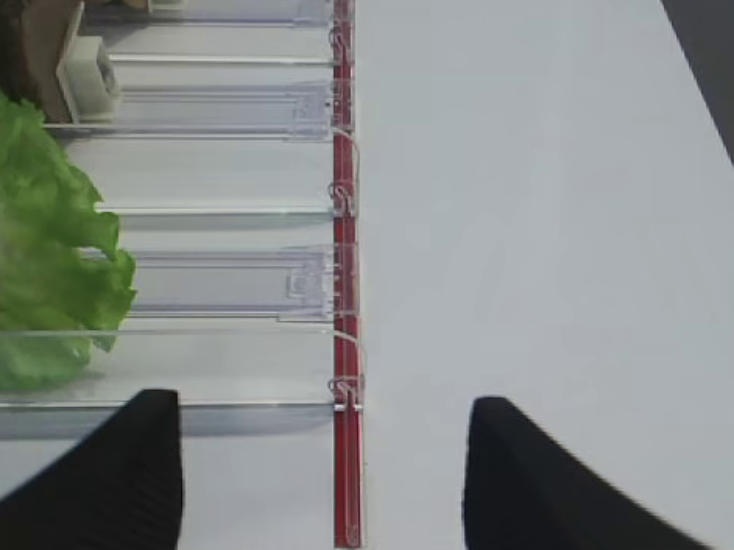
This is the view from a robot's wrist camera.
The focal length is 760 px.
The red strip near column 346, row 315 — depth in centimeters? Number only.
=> 33.9
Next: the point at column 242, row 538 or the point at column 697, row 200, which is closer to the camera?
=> point at column 242, row 538
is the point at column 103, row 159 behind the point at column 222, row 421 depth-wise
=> yes
